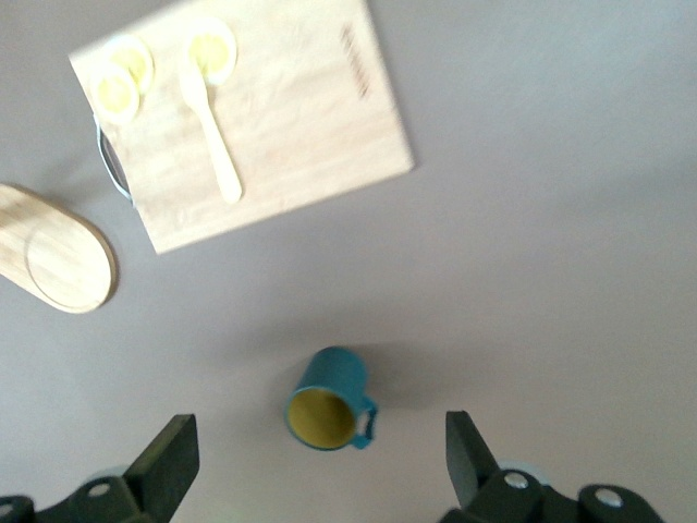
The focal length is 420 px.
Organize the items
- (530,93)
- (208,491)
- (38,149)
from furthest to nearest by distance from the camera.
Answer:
(208,491) → (38,149) → (530,93)

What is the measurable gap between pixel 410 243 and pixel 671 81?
0.950ft

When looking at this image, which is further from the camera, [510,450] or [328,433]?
[510,450]

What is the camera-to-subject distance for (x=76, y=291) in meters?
0.546

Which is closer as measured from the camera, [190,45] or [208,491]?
[190,45]

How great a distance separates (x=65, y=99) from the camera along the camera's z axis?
479 millimetres

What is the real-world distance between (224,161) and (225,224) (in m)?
0.073

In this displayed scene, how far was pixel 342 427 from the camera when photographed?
1.528ft

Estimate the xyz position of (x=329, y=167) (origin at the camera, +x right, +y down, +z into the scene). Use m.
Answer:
(-0.023, -0.103, 0.451)

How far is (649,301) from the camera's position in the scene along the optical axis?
45.1cm

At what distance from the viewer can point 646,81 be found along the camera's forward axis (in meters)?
0.394

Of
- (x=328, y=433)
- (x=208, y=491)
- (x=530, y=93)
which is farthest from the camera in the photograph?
(x=208, y=491)

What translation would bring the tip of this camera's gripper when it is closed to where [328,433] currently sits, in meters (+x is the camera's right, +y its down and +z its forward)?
(-0.015, 0.129, 0.304)

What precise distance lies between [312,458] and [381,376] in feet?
0.550

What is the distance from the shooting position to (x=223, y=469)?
2.025ft

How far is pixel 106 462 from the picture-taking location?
647 millimetres

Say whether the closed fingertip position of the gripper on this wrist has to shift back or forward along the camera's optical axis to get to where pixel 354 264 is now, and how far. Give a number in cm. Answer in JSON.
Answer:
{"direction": "forward", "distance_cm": 33.3}

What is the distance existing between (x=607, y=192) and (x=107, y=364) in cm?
66.4

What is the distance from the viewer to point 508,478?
0.105 m

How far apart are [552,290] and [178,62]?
474mm

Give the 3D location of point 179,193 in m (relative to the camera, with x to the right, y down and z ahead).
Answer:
(-0.200, -0.081, 0.487)

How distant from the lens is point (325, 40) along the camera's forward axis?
41.7 centimetres

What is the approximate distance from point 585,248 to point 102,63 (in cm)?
55.9

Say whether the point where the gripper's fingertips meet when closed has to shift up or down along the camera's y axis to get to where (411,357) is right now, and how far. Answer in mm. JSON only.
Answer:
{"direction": "down", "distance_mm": 57}

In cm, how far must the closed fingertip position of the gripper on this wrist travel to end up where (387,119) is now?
33.8

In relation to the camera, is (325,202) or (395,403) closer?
(325,202)

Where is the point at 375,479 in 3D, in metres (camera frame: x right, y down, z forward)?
(0.033, 0.298, 0.576)
